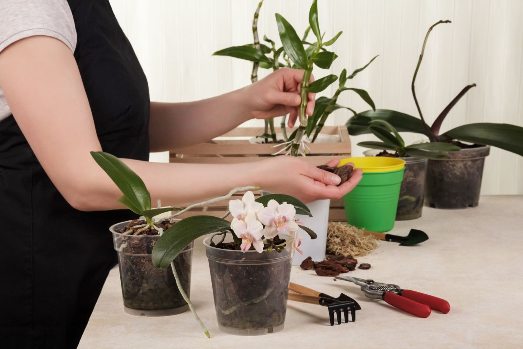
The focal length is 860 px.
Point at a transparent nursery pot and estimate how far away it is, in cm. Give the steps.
Position in the image: (249, 289)
Edge pixels: (209, 237), (267, 333)
Size in the image = √((267 − 209)² + (333 − 237)²) = 112 px
Actual size ≈ 15.6 cm
Distance = focal length × actual size / size in the image = 860 × 15.6 / 112 = 119.8 cm
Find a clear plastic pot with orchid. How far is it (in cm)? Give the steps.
Position in the image: (245, 258)
Edge pixels: (243, 196), (251, 333)
Size in the image = √((251 − 243)² + (333 − 196)²) = 137 px
Actual size ≈ 19.2 cm
Distance = focal length × actual size / size in the image = 860 × 19.2 / 137 = 120.5 cm
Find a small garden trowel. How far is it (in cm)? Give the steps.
Position in the image: (402, 240)
Edge pixels: (363, 233), (428, 238)
Size in the image = √((428 − 363)² + (238 − 233)²) = 65 px
Actual size ≈ 12.0 cm
Distance = focal length × actual size / size in the image = 860 × 12.0 / 65 = 158.8 cm
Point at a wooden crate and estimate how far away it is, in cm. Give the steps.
Position in the image: (256, 152)
Edge pixels: (169, 160), (350, 156)
Size in the image = √((350 − 169)² + (160 − 156)²) = 181 px
Actual size ≈ 38.3 cm
Distance = focal length × actual size / size in the image = 860 × 38.3 / 181 = 182.0 cm
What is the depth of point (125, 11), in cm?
227.5
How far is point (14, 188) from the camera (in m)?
1.48
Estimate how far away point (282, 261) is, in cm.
120.4
